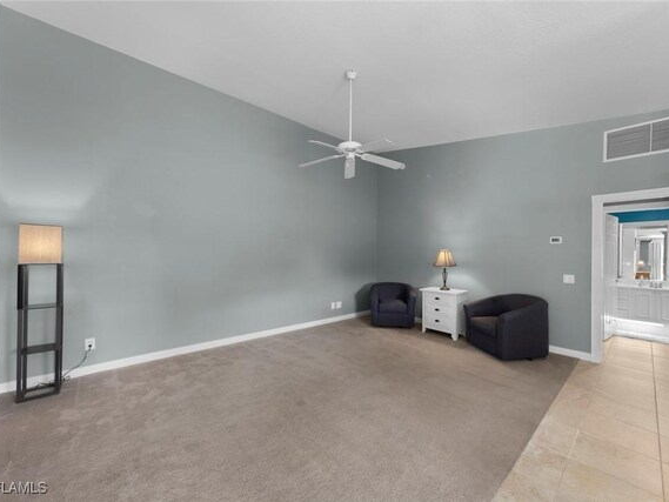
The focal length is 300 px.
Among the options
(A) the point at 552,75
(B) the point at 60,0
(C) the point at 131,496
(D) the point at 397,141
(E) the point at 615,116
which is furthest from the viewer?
(D) the point at 397,141

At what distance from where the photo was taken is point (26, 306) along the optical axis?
2596 mm

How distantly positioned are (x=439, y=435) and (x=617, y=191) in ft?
12.7

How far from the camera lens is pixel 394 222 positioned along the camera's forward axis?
19.8 ft

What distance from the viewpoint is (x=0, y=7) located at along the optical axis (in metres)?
2.70

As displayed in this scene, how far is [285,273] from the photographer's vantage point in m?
4.81

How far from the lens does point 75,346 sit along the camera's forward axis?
10.1ft

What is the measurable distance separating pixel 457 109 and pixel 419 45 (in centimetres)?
153

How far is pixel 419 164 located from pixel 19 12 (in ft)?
17.2

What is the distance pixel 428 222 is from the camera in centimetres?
552

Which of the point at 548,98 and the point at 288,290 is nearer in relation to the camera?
the point at 548,98

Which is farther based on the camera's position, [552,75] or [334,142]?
[334,142]

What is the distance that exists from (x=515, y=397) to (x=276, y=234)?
3582 mm

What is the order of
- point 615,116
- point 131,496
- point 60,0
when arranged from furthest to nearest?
point 615,116 → point 60,0 → point 131,496

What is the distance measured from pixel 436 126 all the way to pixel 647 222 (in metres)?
4.29

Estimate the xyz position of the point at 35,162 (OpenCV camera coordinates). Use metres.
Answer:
(-2.75, -0.81, 2.87)

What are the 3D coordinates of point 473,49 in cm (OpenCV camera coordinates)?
(128, -186, 277)

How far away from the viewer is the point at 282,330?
476 centimetres

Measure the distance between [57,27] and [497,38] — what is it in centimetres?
407

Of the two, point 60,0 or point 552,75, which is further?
point 552,75

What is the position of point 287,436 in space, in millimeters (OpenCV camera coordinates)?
(-339, 1345, 2209)

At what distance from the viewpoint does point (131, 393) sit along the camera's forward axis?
2799mm

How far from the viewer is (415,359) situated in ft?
12.3
